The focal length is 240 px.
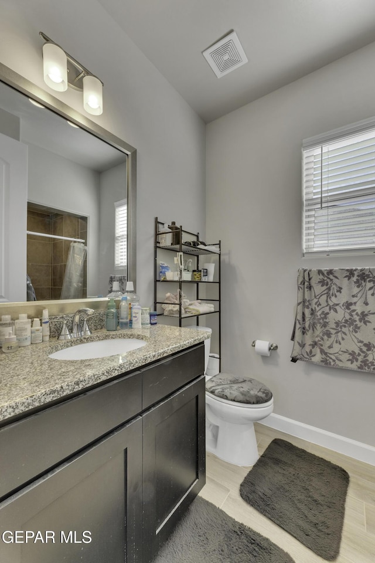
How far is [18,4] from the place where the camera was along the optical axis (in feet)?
3.34

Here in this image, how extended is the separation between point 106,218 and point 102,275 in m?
0.34

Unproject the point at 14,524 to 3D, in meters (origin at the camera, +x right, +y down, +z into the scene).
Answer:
(-0.38, 0.53, 0.52)

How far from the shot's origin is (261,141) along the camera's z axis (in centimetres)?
199

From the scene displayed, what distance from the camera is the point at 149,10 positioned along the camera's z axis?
1.37 m

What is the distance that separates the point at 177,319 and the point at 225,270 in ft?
2.15

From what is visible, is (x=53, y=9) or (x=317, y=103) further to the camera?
(x=317, y=103)

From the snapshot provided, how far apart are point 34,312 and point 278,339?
167 centimetres

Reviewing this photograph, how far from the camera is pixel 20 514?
0.53m

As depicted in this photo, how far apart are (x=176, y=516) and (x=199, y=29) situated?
8.53 ft

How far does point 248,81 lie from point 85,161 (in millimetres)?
1472

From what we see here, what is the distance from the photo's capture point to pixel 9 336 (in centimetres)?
88

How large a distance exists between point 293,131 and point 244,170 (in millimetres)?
455

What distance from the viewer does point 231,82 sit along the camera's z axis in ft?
6.06

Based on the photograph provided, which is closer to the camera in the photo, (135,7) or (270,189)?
(135,7)

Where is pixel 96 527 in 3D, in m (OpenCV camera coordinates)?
(-0.27, 0.72, 0.69)

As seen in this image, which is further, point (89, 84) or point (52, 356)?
point (89, 84)

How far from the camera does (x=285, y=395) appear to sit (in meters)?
1.87

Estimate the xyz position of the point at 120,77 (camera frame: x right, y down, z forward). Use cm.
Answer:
(-42, -128, 148)

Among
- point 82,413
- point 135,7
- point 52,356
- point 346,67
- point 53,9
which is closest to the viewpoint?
point 82,413

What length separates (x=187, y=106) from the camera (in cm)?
210

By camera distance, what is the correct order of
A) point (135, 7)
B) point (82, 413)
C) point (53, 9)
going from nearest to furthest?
point (82, 413)
point (53, 9)
point (135, 7)

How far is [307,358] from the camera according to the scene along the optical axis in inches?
67.9
